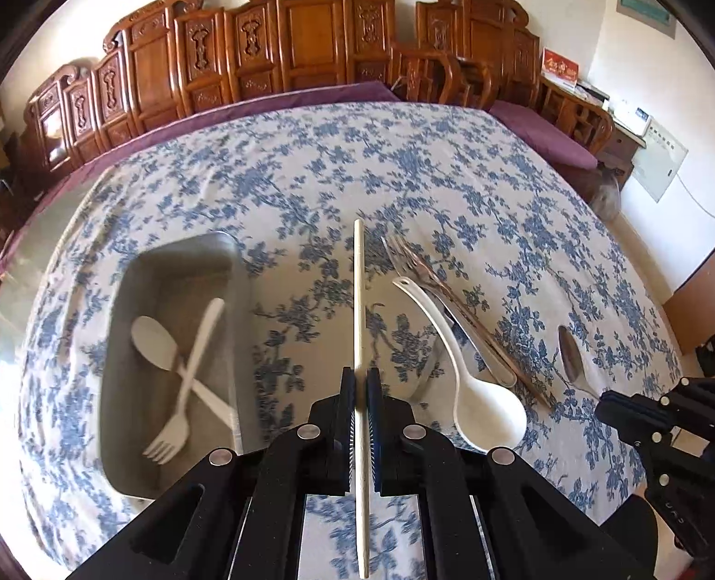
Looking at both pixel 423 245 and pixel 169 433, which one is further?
pixel 423 245

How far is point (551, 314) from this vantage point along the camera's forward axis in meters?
0.246

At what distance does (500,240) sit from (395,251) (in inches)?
5.23

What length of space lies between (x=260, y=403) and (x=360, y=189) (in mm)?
272

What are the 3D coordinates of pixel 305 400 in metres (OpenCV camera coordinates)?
(-0.039, 0.083, 0.200)

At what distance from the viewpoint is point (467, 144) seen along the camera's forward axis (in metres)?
0.447

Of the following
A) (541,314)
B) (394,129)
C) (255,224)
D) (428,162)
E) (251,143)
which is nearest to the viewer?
(541,314)

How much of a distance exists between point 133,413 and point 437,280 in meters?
0.304

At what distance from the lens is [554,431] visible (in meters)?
0.179

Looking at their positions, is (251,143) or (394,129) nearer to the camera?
(251,143)

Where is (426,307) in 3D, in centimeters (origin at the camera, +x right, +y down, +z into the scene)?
(6.0, 1.5, 24.3)

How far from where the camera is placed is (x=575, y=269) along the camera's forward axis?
285 mm

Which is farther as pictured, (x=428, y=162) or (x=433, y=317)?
(x=428, y=162)

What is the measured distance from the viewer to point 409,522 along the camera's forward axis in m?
0.147

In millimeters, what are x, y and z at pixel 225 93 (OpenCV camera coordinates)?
(-561, -846, 903)

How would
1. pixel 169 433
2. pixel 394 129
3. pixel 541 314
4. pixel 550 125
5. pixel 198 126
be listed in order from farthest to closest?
pixel 550 125 → pixel 198 126 → pixel 394 129 → pixel 541 314 → pixel 169 433

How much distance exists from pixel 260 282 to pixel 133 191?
37.3 cm

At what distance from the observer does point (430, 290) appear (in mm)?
258

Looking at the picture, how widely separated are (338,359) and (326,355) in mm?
10

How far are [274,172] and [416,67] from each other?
0.775 metres

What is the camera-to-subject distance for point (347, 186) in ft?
1.138

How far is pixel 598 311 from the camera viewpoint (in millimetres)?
249

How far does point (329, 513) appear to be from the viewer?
0.496 feet
